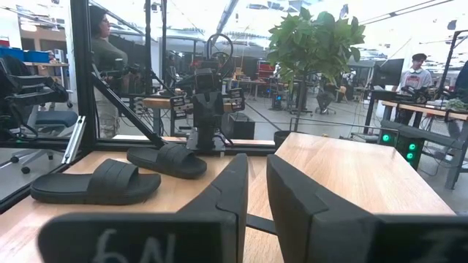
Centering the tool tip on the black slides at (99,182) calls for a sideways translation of 26.7 centimetres to the left.
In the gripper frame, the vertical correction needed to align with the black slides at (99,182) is 19.4 centimetres down.
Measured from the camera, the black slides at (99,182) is 44.8 centimetres away.
